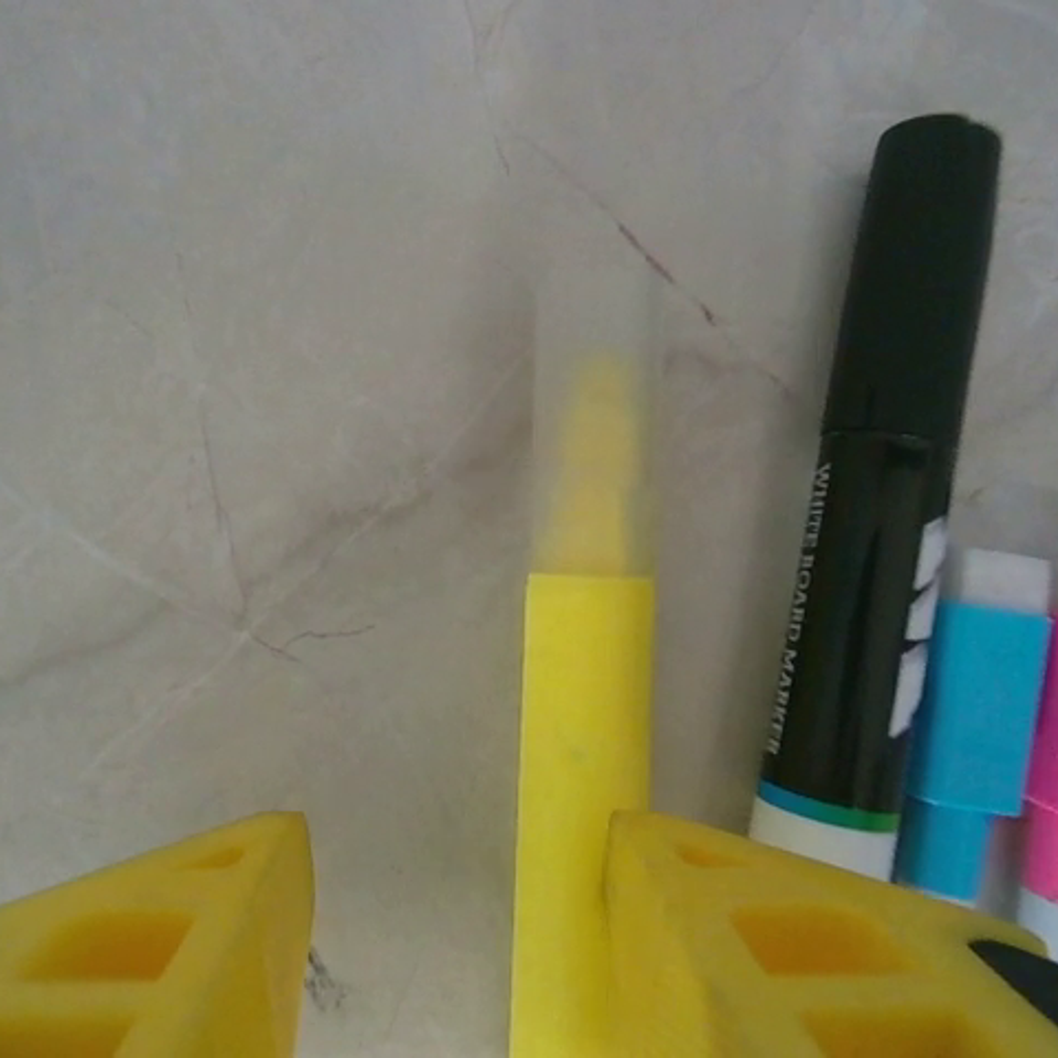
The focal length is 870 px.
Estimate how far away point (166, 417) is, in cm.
10.7
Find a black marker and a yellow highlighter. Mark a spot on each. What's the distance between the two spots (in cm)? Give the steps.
Black marker: at (873, 530), depth ≈ 9.8 cm
Yellow highlighter: at (585, 728), depth ≈ 9.7 cm
Offset in the image plane ≈ 4.0 cm
Depth offset = 9.8 - 9.7 = 0.1 cm
Total distance = √(offset in the image plane² + depth offset²) = √(4.0² + 0.1²) = 4.0 cm
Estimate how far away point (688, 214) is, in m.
0.110
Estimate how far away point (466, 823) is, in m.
0.108
